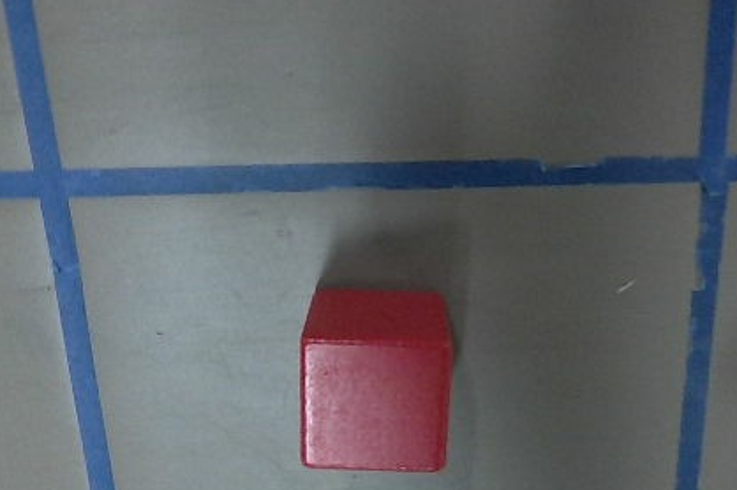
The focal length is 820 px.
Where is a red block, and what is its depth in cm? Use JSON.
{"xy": [378, 348], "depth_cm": 26.0}
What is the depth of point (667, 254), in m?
0.304
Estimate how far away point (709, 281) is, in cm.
30.8
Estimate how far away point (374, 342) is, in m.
0.261
